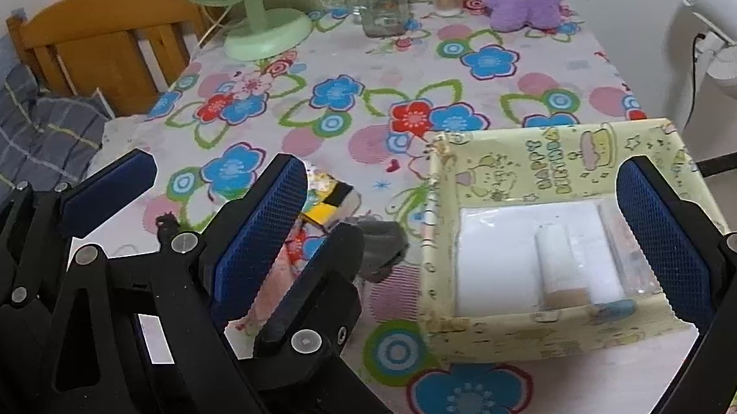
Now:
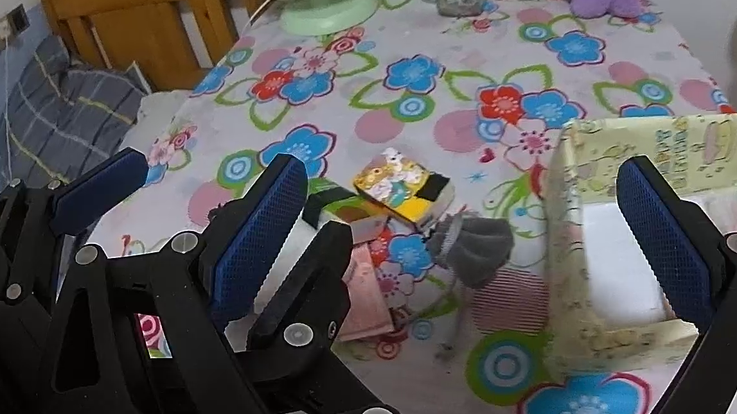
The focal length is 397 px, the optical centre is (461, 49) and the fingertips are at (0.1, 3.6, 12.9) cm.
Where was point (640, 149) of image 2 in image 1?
[513, 158]
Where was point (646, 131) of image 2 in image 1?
[516, 141]
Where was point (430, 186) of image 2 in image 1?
[336, 193]
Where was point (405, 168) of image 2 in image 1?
[317, 178]
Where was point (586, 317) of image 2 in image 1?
[426, 303]
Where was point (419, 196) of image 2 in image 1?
[326, 202]
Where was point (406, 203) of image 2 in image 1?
[315, 208]
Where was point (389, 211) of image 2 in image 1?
[303, 216]
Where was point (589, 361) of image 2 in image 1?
[445, 346]
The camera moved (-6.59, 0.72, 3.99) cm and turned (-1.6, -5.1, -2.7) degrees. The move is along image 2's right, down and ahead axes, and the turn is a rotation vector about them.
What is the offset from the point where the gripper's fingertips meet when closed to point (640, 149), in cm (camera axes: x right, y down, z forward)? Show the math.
Same point in image 1: (513, 158)
Lens distortion: too large to triangulate
Depth by eye: about 26.0 cm
Right of the camera: about 13.0 cm
Down from the camera: about 7.3 cm
From the fingertips = (right, down, depth) - fingertips = (13.0, 7.3, 26.0) - (0.1, 3.6, 12.9) = (12.9, 3.7, 13.1) cm
Would the fingertips close on that exact spot? no
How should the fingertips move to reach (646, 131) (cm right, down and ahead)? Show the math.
Same point in image 1: (516, 141)
Lens distortion: too large to triangulate
Depth by eye: about 25.3 cm
Right of the camera: about 13.0 cm
Down from the camera: about 5.8 cm
From the fingertips = (right, down, depth) - fingertips = (13.0, 5.8, 25.3) - (0.1, 3.6, 12.9) = (12.9, 2.2, 12.4) cm
Would the fingertips close on that exact spot? no
